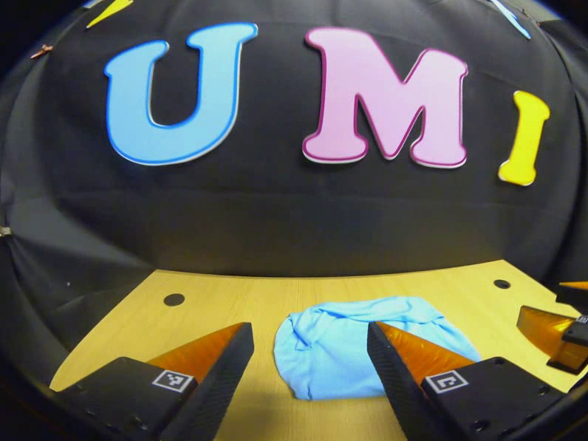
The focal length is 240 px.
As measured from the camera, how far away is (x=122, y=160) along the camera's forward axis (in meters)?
0.37

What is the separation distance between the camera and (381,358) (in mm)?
106

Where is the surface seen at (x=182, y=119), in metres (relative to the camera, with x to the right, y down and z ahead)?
(-0.196, -0.195, 0.345)

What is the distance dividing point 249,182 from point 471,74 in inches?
21.81

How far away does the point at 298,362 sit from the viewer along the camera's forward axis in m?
0.31

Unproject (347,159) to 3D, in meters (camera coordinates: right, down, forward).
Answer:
(0.090, -0.119, 0.392)

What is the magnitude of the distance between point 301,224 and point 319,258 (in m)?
0.11

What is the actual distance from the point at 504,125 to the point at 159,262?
0.95 m

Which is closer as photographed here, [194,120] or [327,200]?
[194,120]

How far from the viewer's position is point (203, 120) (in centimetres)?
34.9

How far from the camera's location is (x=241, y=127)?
1.198ft

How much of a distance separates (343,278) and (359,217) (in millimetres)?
192

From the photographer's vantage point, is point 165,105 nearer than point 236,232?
Yes

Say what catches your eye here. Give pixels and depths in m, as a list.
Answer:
- wooden bench (195, 312): 0.431 m

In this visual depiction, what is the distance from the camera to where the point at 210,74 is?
317mm

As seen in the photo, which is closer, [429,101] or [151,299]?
[429,101]

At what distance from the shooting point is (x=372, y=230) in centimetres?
47.2

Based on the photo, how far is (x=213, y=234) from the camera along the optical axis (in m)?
0.48
